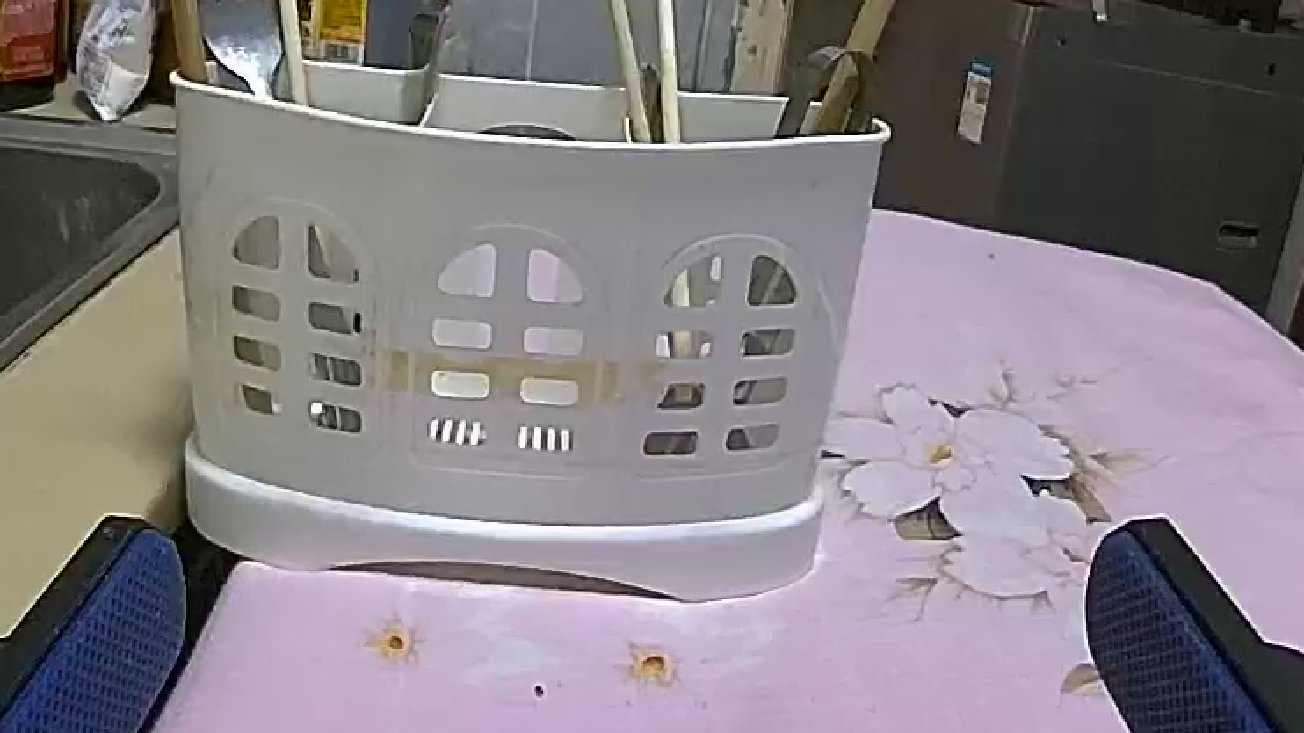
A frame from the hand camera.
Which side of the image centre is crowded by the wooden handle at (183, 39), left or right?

Left

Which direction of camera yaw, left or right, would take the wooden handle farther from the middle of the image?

Right

